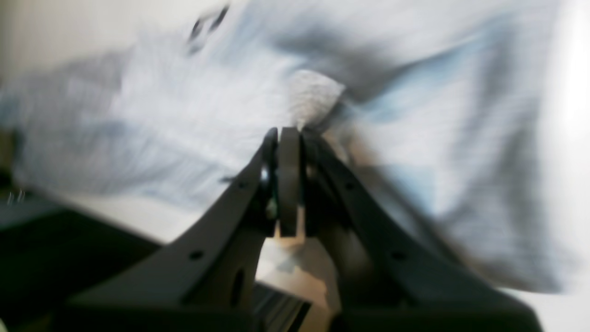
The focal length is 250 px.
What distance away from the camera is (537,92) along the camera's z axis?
117 millimetres

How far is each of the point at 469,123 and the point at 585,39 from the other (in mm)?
54

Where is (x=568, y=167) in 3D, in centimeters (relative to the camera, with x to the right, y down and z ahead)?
(12.8, 0.0, 11.6)

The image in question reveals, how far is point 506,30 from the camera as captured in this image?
117 millimetres

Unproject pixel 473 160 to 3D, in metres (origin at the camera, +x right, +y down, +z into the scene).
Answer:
(0.092, -0.003, 0.130)

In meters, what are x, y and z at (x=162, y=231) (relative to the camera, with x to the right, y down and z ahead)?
(-0.142, 0.069, 0.267)

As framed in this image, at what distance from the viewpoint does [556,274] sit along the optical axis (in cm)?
12.5

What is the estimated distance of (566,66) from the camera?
0.111 meters

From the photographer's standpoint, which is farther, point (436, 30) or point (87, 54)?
point (87, 54)

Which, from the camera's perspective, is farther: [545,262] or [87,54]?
[87,54]

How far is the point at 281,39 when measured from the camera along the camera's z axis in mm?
167

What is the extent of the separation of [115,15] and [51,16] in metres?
0.129

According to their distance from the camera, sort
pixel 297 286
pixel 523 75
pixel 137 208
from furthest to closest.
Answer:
pixel 137 208
pixel 297 286
pixel 523 75

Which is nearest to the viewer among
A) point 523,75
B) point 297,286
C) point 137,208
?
point 523,75

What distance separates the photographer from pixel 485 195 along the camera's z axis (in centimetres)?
13.1

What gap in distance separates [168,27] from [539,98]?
0.836ft

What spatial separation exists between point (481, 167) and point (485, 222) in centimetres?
2.9

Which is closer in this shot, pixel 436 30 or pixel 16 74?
pixel 436 30

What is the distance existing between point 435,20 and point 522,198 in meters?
0.100

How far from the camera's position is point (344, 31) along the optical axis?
0.490ft

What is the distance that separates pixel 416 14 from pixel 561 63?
0.226 feet

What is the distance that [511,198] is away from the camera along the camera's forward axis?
12.8cm

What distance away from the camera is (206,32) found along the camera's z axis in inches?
7.58
